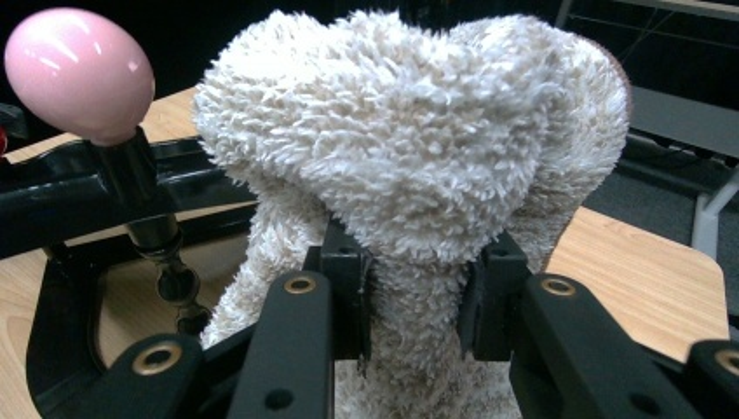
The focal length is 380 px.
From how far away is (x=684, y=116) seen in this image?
134.7 cm

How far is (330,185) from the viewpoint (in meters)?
0.083

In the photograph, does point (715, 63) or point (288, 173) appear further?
point (715, 63)

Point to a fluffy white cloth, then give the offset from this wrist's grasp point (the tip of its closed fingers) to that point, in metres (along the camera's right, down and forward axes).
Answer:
(419, 175), offset (0.002, -0.013, -0.034)

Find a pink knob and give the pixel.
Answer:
(79, 72)

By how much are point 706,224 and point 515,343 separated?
1.754 meters

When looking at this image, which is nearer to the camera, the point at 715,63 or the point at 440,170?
the point at 440,170

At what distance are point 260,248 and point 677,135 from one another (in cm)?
176.2

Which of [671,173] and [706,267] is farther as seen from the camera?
[671,173]

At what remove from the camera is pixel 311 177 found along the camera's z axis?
0.274 feet

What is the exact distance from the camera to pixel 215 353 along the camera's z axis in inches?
2.44

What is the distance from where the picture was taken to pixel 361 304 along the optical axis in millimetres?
80

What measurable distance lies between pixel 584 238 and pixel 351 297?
437 millimetres

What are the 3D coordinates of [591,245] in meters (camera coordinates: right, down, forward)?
(0.253, 0.041, 0.427)

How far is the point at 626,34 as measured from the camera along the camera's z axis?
1.466 metres

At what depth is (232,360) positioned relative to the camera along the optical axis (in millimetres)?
64

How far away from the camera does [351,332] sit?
81mm

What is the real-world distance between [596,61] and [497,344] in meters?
0.071

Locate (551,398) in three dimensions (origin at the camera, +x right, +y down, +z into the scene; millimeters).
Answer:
(31, 32, 63)
